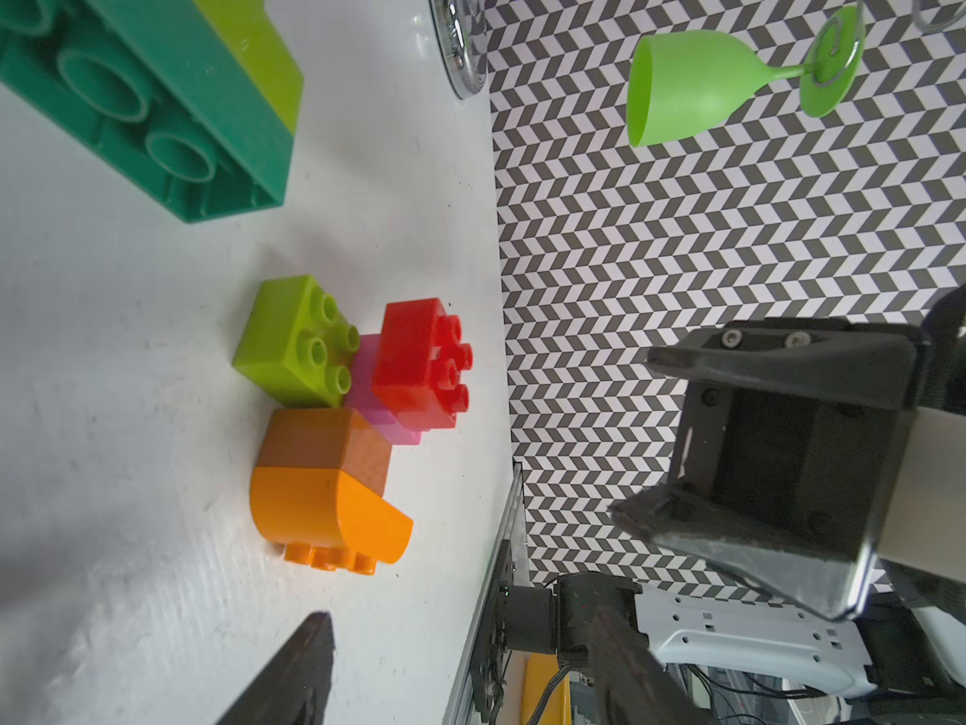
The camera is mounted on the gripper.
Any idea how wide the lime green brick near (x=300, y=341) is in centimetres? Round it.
4 centimeters
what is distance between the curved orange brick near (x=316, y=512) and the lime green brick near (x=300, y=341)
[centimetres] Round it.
5 centimeters
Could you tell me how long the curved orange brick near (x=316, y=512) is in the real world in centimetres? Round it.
6 centimeters
